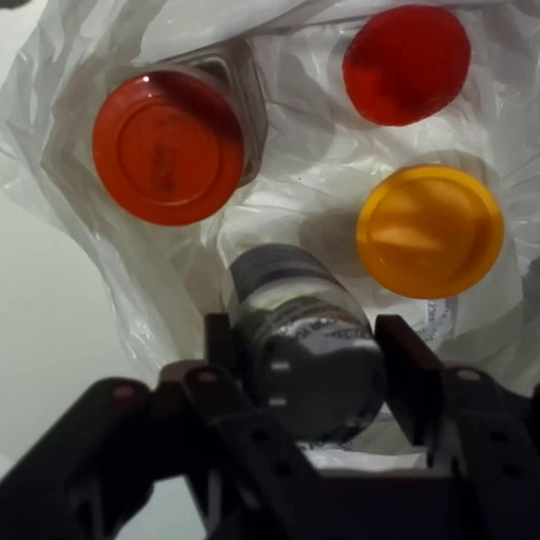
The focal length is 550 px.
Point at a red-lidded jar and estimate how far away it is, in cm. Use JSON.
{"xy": [169, 148], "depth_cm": 15.1}
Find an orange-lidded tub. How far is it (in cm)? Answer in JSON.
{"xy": [430, 230], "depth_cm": 20.3}
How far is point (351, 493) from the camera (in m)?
0.091
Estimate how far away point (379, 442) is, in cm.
26.4
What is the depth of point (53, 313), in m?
0.316
